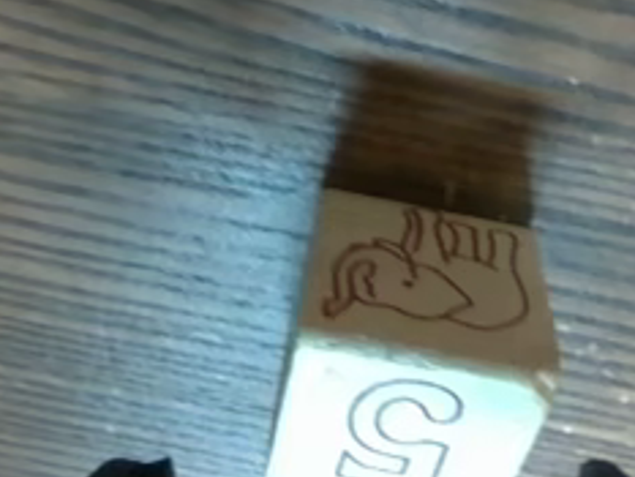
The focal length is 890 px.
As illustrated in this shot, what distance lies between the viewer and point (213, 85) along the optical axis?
0.375ft

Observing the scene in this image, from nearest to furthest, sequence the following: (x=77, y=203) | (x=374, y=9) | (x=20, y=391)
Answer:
(x=374, y=9), (x=77, y=203), (x=20, y=391)

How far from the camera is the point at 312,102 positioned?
11.4cm

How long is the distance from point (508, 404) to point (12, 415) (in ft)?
0.306

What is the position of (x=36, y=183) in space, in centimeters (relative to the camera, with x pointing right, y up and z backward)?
(-4.0, 0.8, -12.6)

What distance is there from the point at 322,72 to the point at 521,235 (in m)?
0.035

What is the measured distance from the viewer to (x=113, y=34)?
111 millimetres

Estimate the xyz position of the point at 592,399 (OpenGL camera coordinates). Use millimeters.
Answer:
(44, -25, -141)

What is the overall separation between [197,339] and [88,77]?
46 millimetres

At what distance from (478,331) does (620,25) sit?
40mm

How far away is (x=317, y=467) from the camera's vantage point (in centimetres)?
11.0

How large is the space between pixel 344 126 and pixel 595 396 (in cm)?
6.2

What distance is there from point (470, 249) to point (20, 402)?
0.085 meters

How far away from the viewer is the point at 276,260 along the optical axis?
5.14 inches

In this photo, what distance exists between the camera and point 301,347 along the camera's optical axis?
0.326 feet

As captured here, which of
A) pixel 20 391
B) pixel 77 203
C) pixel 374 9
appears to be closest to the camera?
pixel 374 9

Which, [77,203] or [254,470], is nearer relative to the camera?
[77,203]

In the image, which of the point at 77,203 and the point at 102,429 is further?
the point at 102,429

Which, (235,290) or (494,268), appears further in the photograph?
(235,290)

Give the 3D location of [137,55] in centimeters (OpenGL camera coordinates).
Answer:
(-2.3, 2.3, -11.3)

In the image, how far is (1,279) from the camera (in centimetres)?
13.8

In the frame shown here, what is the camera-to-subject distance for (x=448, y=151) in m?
0.117

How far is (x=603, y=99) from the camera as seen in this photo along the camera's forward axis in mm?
110
